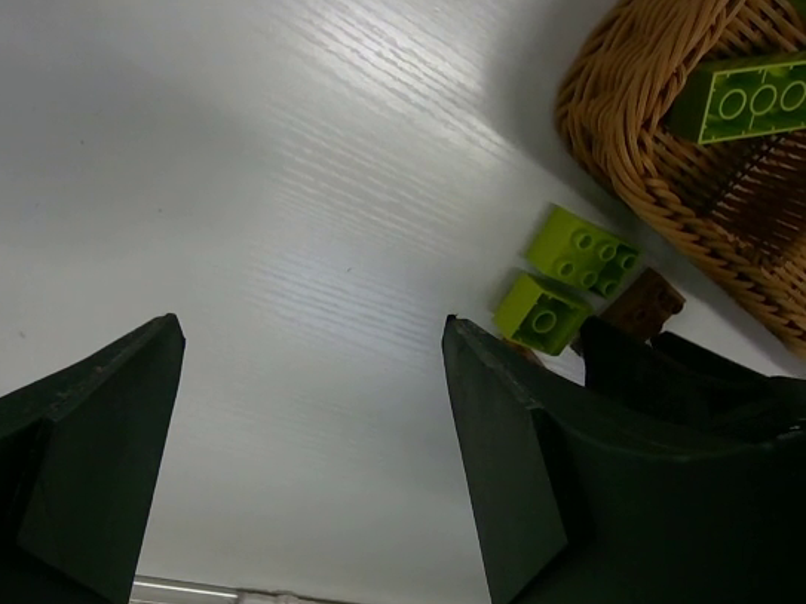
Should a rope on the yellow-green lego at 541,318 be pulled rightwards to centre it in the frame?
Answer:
no
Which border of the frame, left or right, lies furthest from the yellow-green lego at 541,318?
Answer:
left
